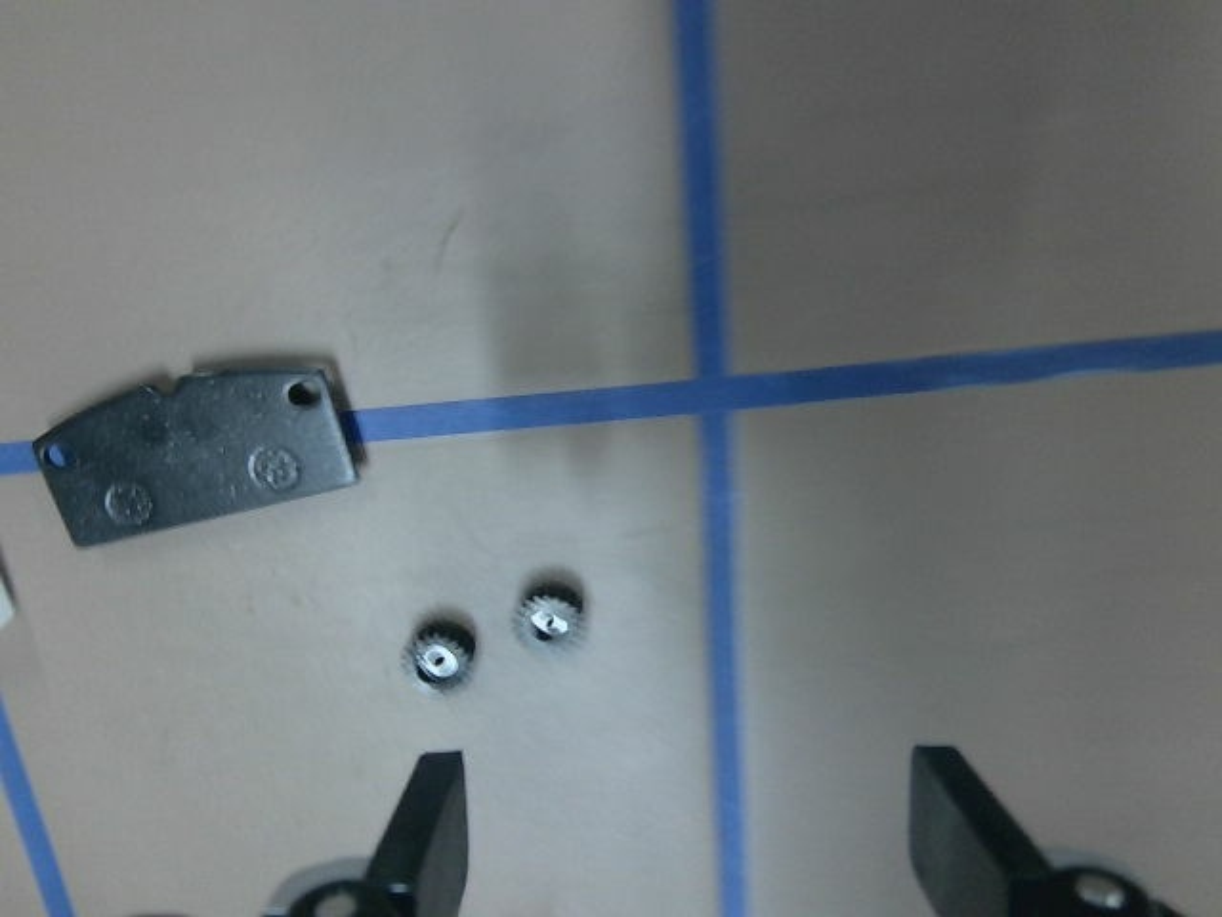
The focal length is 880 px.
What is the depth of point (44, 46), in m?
0.22
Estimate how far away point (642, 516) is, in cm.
26.2
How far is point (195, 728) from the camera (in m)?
0.28
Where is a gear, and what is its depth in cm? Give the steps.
Pixel: (548, 612)
Edges: (516, 616), (583, 616)
Span in the image = 583 - 516 = 67 px
Real span ≈ 2.1 cm
Distance = focal length × real span / span in the image = 880 × 2.1 / 67 = 27.6 cm
